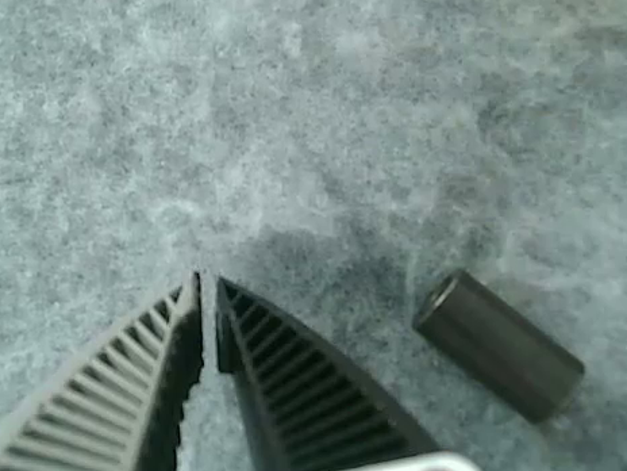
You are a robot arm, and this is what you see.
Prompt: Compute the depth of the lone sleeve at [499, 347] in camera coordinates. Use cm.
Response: 13.1cm.

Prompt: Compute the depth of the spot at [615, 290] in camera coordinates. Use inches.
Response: 5.7in.

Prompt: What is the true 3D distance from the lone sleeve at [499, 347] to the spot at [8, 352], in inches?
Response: 4.4in.

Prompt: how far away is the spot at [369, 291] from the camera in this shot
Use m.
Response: 0.146m.

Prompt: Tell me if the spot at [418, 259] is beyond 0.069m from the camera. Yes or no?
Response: Yes.

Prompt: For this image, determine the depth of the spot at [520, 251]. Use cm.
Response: 14.7cm.

